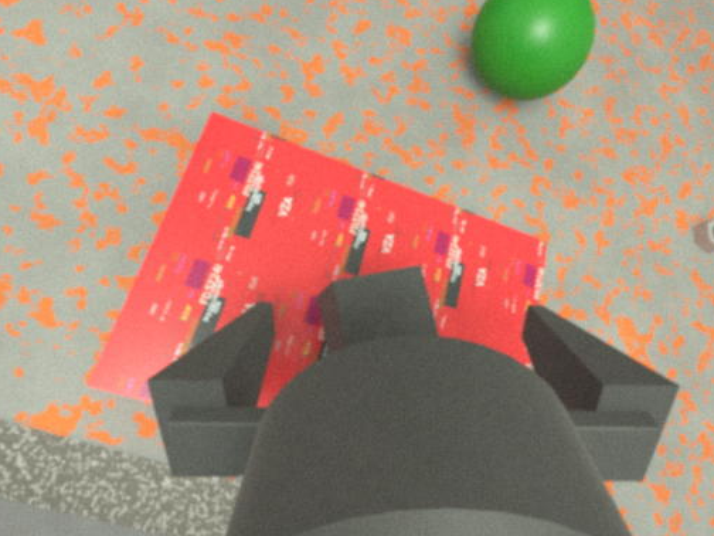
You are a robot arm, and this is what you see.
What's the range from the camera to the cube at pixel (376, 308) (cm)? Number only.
16.5
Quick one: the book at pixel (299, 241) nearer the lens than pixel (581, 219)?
Yes
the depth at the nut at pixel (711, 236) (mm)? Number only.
276
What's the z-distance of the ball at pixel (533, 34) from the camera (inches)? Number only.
8.4
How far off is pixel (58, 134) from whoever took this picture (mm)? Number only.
199
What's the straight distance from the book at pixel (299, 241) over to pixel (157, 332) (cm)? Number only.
6.9
